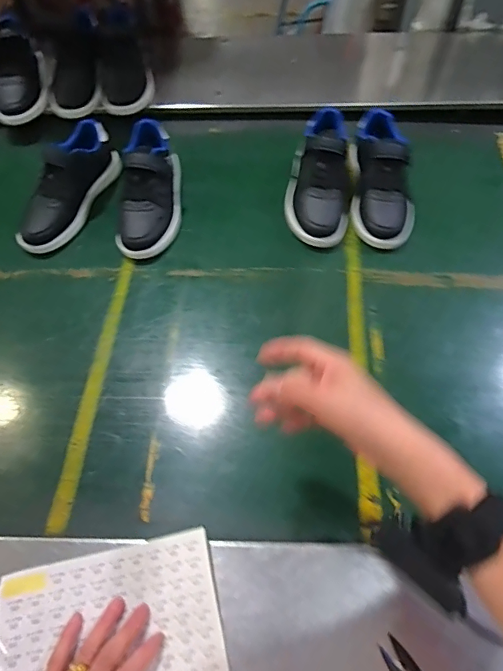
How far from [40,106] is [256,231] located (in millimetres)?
486

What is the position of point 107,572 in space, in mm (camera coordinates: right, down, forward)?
(-142, 234, 440)

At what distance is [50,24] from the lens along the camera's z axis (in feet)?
3.142

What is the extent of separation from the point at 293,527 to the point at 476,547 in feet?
0.752

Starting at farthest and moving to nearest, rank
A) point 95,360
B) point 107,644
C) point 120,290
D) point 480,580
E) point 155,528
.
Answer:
point 120,290 > point 95,360 > point 155,528 > point 107,644 > point 480,580

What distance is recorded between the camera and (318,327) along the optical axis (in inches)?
24.15

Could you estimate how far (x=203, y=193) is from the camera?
750 mm

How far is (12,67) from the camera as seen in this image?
821 mm

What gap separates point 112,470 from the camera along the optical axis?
20.52 inches

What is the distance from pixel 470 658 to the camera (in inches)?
15.55

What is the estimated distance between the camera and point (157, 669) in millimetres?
399

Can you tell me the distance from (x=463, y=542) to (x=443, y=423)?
0.286 m

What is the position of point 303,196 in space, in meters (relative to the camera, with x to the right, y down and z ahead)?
(0.080, -0.214, 0.685)

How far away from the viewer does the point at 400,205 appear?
2.279ft

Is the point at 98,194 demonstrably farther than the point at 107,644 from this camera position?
Yes

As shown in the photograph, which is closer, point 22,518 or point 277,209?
point 22,518

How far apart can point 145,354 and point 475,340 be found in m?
0.451

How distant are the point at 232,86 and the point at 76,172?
36.4 cm

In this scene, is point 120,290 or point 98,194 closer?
point 120,290

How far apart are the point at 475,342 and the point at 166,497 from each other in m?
0.449

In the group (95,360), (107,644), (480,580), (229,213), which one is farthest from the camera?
(229,213)

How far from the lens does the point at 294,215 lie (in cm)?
70.3

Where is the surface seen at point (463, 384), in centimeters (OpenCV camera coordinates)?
(27.5, 6.3, 57.8)
